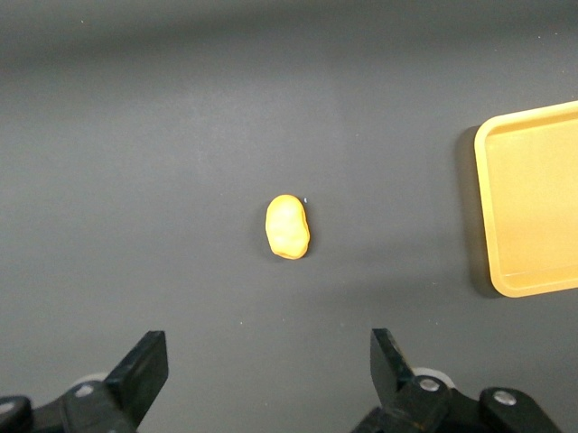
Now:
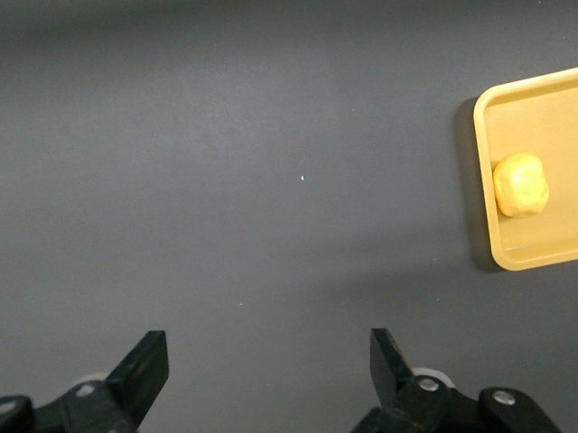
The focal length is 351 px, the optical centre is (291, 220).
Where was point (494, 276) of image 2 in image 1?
[492, 302]
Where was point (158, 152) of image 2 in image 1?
[164, 171]
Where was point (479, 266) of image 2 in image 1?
[477, 291]
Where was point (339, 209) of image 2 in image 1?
[340, 232]
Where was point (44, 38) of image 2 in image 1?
[58, 58]
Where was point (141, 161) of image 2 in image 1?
[147, 180]
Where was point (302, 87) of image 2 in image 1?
[308, 111]
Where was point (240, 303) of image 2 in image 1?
[240, 322]
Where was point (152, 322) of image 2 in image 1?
hidden
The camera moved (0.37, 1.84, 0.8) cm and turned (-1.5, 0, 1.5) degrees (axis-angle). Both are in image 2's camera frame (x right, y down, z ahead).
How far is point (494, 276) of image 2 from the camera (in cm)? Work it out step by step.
In image 1: (492, 302)
Lens distortion: small
Without the rotation = (492, 302) rotated by (1.5, 0, -1.5) degrees = (493, 287)
Parallax in y = 287 − 276 = 11 px
Pixels from centre = 287 − 220 = 67 px
Depth = (focal length × move down − pixels from centre × move ahead) / parallax = (351 × 1.84 − 67 × 0.8) / 11 = (645.84 − 53.6) / 11 = 592.24 / 11 = 53.8 cm
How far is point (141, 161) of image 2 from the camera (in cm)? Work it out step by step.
In image 1: (147, 180)
Lens distortion: small
Without the rotation = (147, 180) rotated by (1.5, 0, -1.5) degrees = (145, 174)
Parallax in y = 174 − 161 = 13 px
Pixels from centre = 174 − 220 = -46 px
Depth = (focal length × move down − pixels from centre × move ahead) / parallax = (351 × 1.84 − (-46) × 0.8) / 13 = (645.84 − (-36.8)) / 13 = 682.64 / 13 = 52.5 cm
